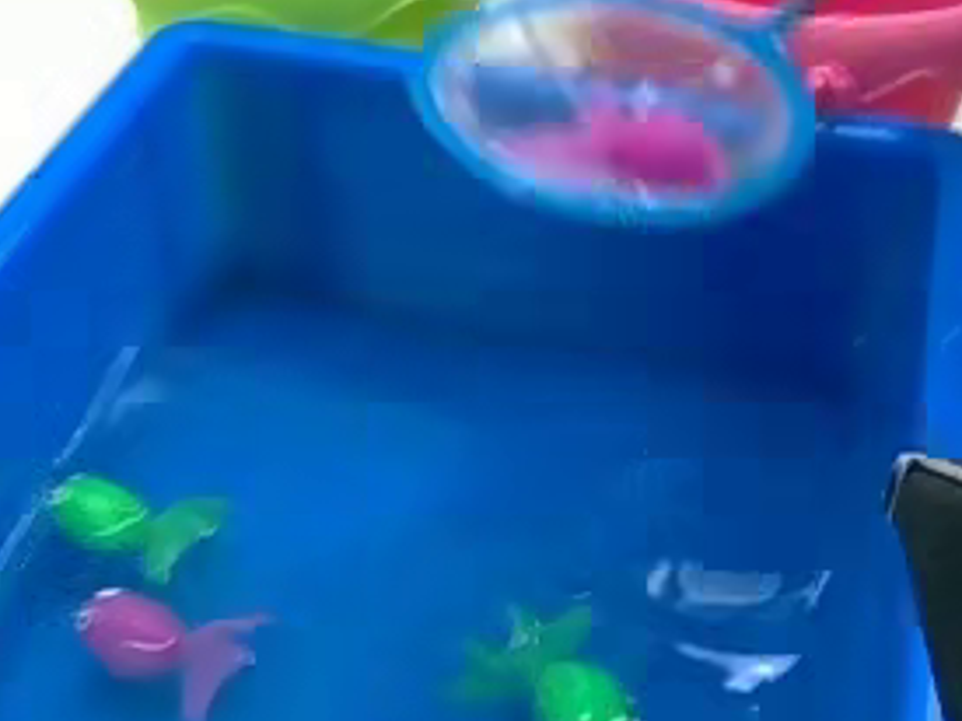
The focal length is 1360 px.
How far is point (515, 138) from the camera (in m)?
0.262
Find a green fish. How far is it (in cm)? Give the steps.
Location: (92, 509)
Endpoints: (54, 517), (195, 542)
Size in the image = sqrt((195 - 54)**2 + (542 - 517)**2) = 143 px
True size ~ 3.0 cm
Depth = focal length * true size / size in the image = 1360 * 3.0 / 143 = 28.5 cm
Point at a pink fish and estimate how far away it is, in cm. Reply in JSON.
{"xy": [131, 631], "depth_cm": 25.9}
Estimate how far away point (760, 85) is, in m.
0.255
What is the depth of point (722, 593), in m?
0.268
